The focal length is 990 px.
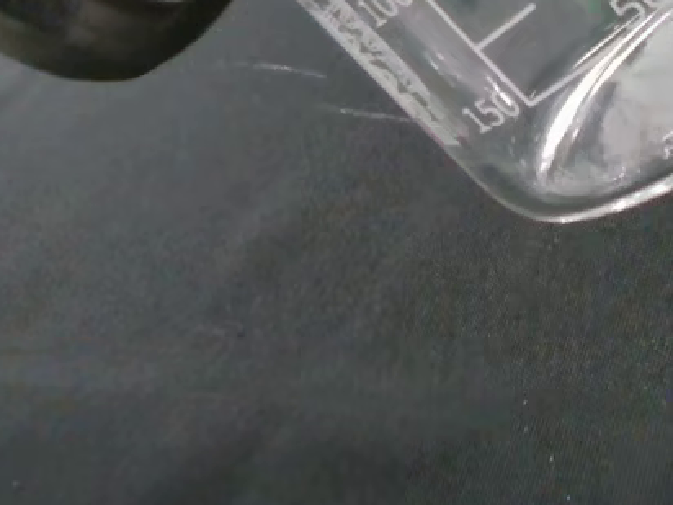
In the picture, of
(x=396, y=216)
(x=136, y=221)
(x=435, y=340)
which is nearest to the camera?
(x=435, y=340)

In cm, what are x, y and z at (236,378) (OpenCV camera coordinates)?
(-2.2, 2.8, 22.1)

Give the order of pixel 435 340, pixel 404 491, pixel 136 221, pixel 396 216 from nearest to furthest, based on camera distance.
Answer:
pixel 404 491, pixel 435 340, pixel 396 216, pixel 136 221

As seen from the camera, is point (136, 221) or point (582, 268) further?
point (136, 221)

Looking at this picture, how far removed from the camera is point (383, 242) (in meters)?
0.235

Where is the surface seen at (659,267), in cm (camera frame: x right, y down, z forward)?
(6.0, 0.3, 19.1)

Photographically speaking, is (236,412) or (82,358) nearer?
(236,412)

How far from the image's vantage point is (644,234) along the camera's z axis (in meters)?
0.198

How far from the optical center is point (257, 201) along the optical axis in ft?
0.902

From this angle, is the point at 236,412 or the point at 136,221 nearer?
the point at 236,412

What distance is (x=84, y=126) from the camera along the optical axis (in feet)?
1.226

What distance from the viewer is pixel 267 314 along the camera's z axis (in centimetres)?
23.4

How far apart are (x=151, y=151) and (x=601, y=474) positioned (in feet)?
0.687

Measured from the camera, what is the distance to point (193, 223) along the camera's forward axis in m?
0.282

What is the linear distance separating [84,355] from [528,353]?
121 millimetres

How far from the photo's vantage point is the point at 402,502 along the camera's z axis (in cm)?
17.6

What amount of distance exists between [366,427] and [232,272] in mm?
75

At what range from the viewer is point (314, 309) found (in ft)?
0.745

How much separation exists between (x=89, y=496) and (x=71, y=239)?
113 millimetres

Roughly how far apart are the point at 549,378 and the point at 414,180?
0.262ft

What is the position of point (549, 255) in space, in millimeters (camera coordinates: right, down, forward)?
(44, 1, 206)

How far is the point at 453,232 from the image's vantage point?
226 millimetres
